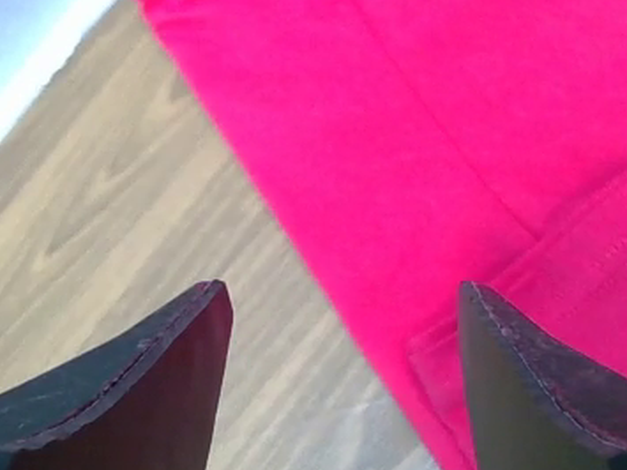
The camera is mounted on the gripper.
The spot at 159,80 has a depth from the camera of 32 centimetres.
In camera coordinates, the spot at 101,18 has a depth of 34 centimetres.
Relative to the spot at 426,463, the spot at 271,228 is further back by 4 centimetres.
The depth of the spot at 385,267 is 26 centimetres.
Looking through the camera, the spot at 359,62 is about 27 centimetres away.
Seen from the camera, the spot at 198,30 lies at a depth of 30 centimetres.
The spot at 359,62 and the spot at 198,30 are 8 centimetres apart.
A string stretched from the spot at 101,18 to the spot at 385,267 would measure 19 centimetres.
